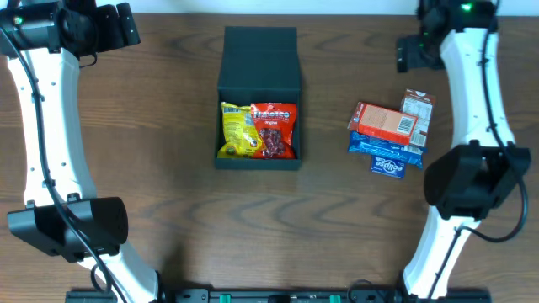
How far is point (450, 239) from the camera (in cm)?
58.5
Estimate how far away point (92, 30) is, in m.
0.570
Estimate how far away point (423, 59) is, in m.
0.734
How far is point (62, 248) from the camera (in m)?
0.480
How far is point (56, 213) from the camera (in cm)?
48.4
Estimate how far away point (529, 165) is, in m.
0.481
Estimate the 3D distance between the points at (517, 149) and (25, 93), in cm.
59.4
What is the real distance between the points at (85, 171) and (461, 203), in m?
0.499
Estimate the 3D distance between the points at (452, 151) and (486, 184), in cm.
8.1
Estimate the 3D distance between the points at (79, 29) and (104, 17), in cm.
12.4
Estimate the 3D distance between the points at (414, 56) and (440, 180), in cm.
30.9
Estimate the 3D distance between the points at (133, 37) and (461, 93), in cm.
51.4
